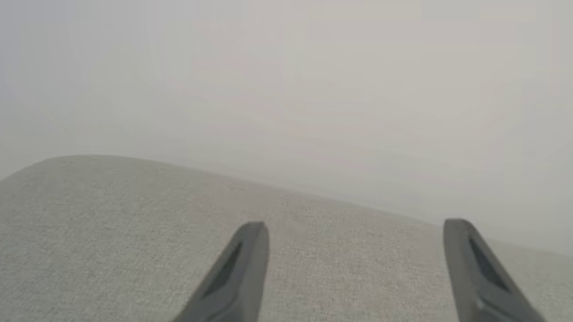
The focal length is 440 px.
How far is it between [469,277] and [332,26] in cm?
54.8

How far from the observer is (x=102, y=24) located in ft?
2.096

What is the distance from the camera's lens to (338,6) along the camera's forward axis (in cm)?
57.2

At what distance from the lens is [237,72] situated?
63.8 centimetres

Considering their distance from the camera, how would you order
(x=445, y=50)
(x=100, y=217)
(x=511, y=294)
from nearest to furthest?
(x=511, y=294)
(x=100, y=217)
(x=445, y=50)

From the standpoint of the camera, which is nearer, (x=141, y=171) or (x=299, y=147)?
(x=141, y=171)

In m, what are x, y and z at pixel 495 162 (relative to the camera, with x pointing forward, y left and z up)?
(0.637, -0.319, -0.002)

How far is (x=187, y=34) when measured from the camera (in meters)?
0.624

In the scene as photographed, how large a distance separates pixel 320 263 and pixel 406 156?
34.0 centimetres

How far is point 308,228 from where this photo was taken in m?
0.414

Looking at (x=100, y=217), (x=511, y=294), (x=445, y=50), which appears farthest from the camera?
(x=445, y=50)

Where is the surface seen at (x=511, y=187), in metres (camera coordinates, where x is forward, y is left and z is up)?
(0.652, -0.354, -0.042)

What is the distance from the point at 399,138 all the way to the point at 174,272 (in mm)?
410

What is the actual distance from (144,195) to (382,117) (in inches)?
13.64

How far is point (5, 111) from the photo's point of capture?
2.371 feet

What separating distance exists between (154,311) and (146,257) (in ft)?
0.190

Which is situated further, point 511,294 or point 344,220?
point 344,220

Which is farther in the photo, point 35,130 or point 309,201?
point 35,130

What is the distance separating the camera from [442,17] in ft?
1.829

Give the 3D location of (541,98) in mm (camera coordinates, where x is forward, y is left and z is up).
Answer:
(583, -363, 91)

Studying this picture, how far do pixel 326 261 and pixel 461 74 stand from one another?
0.366m

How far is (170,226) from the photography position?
0.393 meters

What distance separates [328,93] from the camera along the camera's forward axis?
630 millimetres
